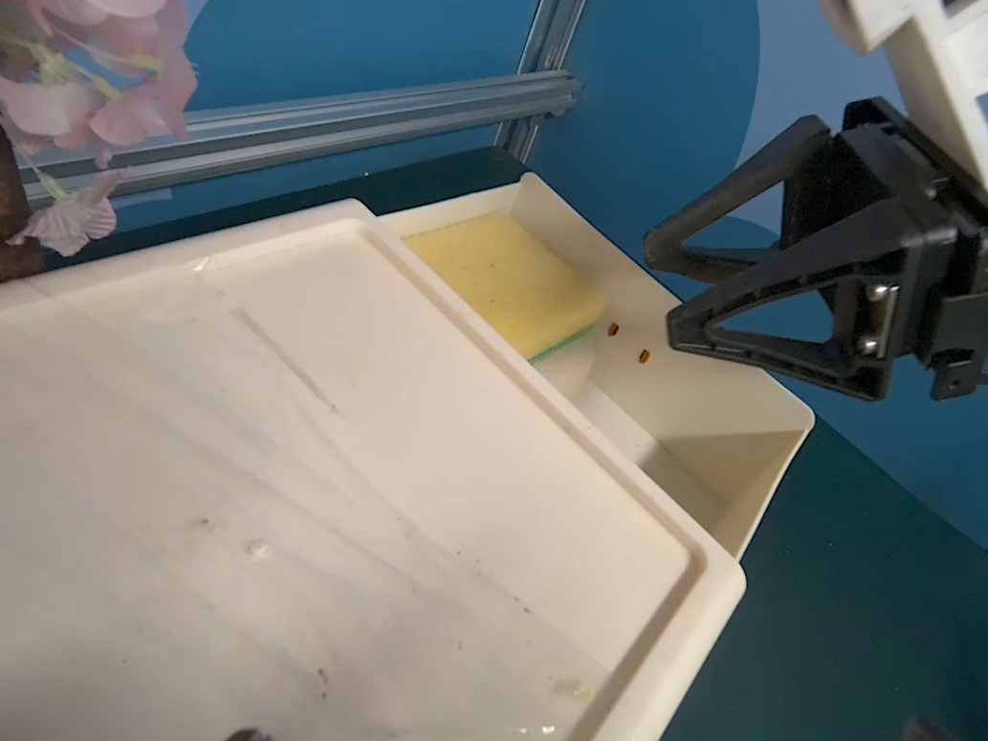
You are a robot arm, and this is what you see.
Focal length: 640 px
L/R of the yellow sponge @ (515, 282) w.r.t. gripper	left
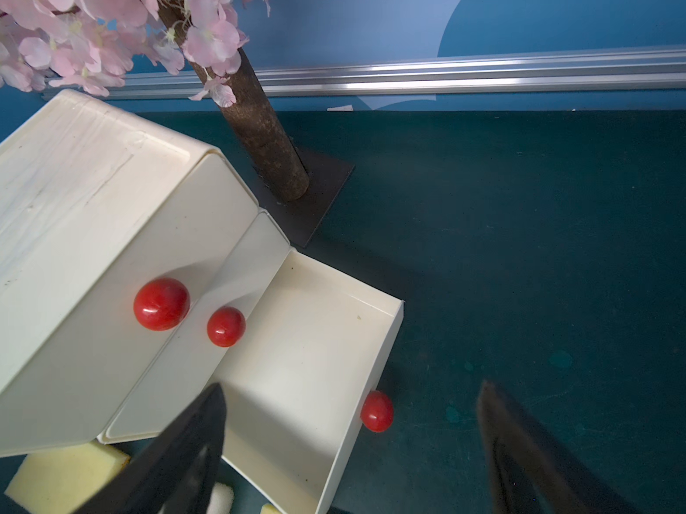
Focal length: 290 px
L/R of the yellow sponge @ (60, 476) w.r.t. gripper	left
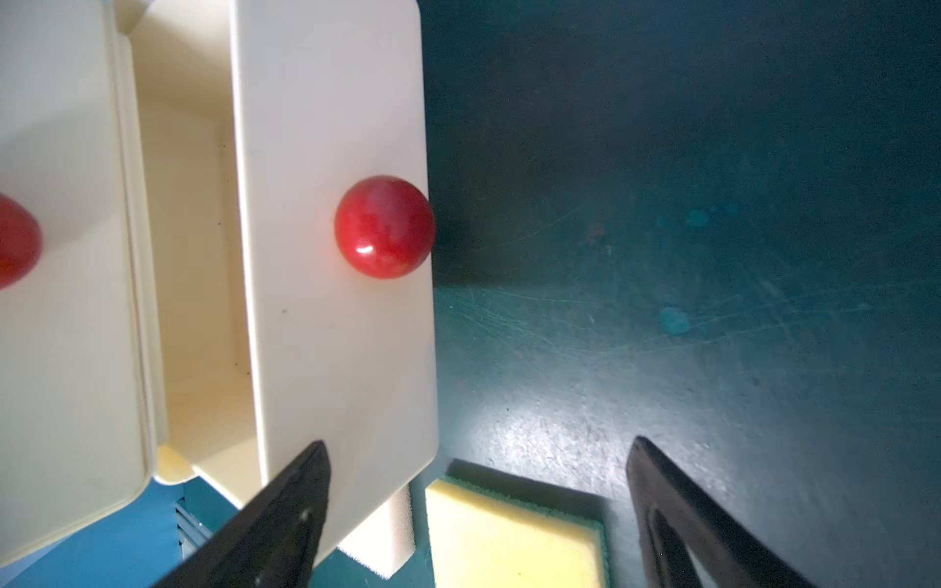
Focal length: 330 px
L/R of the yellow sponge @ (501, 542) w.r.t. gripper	right
